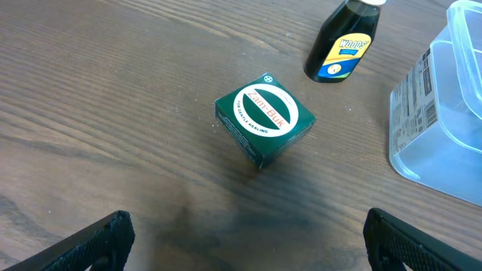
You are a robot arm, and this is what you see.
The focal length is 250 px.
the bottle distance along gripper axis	0.168 metres
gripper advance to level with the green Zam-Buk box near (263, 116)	0.121 metres
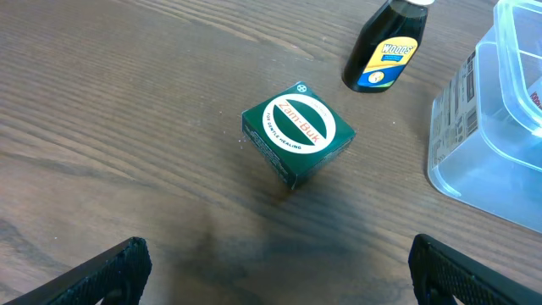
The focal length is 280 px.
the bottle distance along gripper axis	0.168 metres
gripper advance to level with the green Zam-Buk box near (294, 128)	0.123 metres
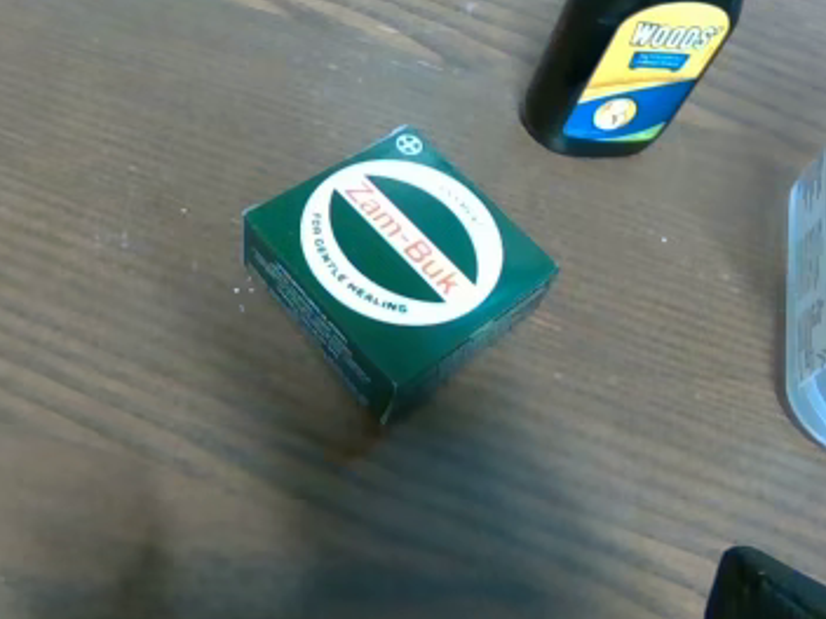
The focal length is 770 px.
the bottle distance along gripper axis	0.168 metres
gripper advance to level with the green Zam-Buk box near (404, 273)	0.118 metres
